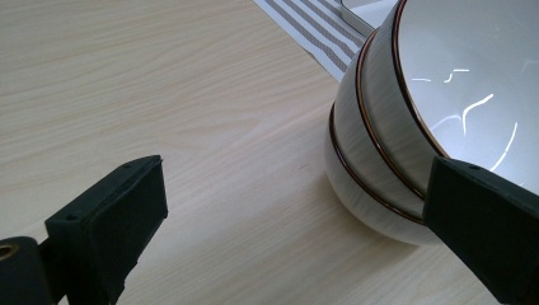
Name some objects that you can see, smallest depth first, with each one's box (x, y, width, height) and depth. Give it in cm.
- white ceramic bowl: [327, 0, 212, 244], 15.1 cm
- striped cloth placemat: [254, 0, 111, 81], 34.0 cm

